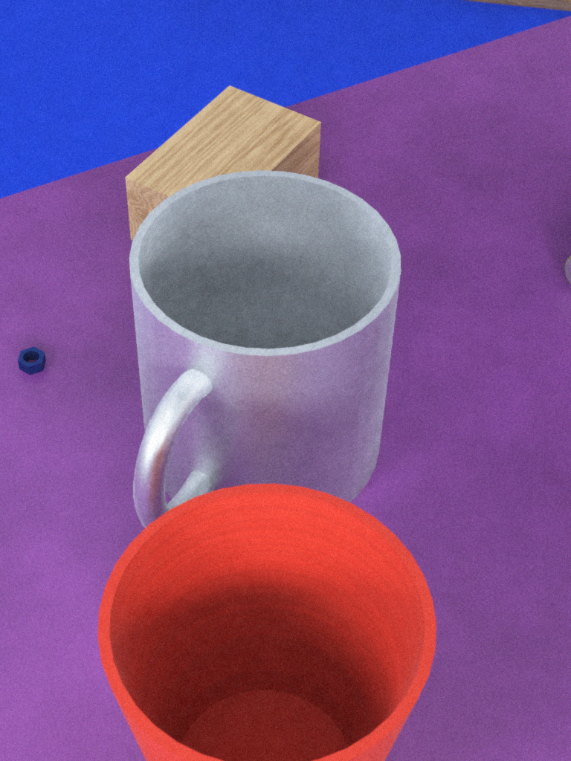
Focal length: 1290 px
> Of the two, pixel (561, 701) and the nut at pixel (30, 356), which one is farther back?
The nut at pixel (30, 356)
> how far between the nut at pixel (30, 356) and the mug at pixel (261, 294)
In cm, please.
9.8 cm
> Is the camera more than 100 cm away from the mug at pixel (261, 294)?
No
